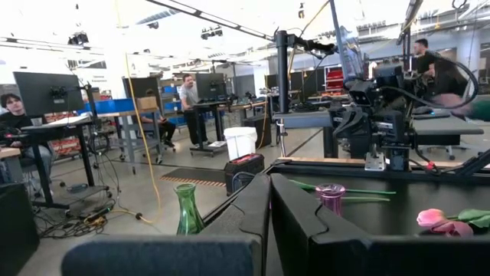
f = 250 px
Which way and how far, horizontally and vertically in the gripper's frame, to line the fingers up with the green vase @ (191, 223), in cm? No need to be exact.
10 cm to the left / 21 cm down
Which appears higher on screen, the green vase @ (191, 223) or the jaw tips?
the jaw tips
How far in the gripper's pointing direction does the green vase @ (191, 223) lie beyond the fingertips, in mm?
~235 mm
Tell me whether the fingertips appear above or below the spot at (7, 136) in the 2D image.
below
